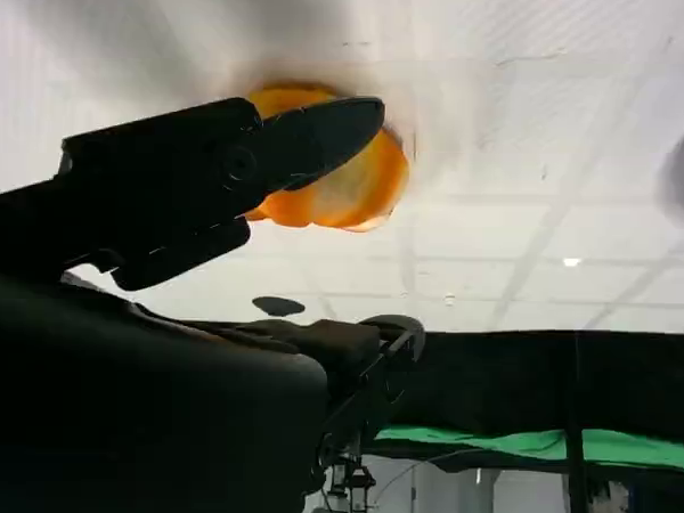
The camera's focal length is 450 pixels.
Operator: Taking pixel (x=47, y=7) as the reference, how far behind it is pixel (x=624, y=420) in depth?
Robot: 0.518 m.
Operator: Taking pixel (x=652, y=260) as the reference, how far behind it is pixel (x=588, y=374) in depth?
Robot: 0.425 m.
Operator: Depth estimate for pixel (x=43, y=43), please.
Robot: 0.189 m.
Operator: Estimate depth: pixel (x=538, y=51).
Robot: 0.167 m.
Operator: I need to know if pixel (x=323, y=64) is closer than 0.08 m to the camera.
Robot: No.
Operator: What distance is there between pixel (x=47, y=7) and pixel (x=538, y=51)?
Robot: 0.188 m.
